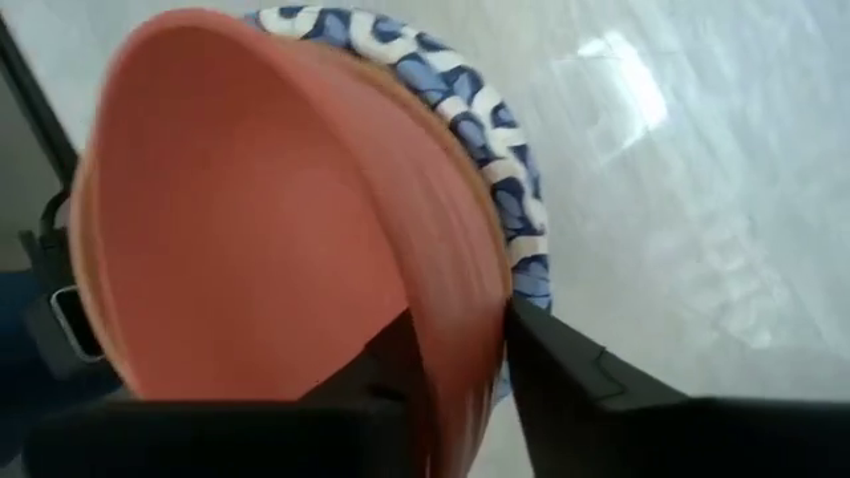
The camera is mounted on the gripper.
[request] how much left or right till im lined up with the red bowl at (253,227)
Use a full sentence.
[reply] With respect to the gripper tips, the lateral displacement of the red bowl at (253,227) is 7.8 cm left.
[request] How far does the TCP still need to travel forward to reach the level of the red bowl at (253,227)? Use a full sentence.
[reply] The fingertips would draw level with the red bowl at (253,227) after a forward move of 5.6 cm.
